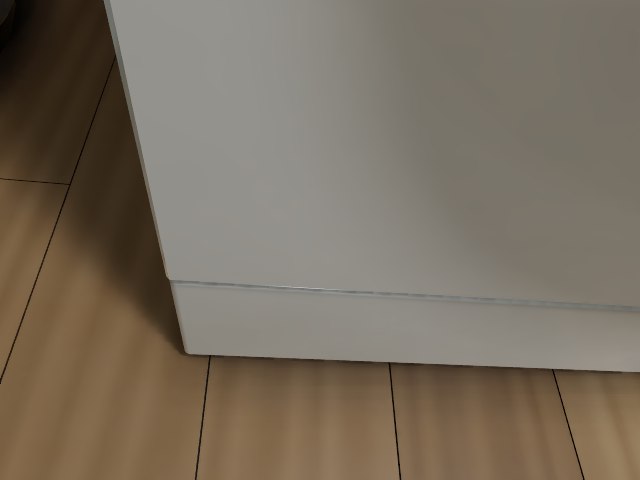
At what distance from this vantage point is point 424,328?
0.283 metres

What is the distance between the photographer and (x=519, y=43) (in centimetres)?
12.6

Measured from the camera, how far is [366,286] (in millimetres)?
235

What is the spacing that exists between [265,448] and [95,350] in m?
0.129

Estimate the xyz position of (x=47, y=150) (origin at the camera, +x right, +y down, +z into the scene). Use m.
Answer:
(-0.228, -0.075, 0.408)

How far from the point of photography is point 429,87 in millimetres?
137

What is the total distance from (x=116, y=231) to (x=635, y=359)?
38.3 centimetres

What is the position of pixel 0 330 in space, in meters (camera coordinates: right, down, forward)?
(-0.210, 0.060, 0.321)

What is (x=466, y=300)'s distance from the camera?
10.01 inches

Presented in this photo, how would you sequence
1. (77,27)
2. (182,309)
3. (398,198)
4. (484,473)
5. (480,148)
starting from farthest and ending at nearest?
(77,27)
(484,473)
(182,309)
(398,198)
(480,148)

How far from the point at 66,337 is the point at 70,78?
263 mm

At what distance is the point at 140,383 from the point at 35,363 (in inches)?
2.67

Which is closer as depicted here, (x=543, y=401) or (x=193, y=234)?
(x=193, y=234)

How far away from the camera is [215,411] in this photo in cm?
31.3

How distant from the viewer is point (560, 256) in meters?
0.214

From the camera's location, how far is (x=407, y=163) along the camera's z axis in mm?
163

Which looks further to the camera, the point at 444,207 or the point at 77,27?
the point at 77,27

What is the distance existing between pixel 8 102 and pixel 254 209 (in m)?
0.369

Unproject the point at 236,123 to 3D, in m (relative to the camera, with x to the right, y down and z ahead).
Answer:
(-0.025, -0.035, 0.148)

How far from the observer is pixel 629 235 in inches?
7.92

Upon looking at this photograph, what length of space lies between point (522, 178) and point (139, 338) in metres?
0.267

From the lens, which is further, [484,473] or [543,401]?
[543,401]

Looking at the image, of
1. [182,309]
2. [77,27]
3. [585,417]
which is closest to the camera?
[182,309]
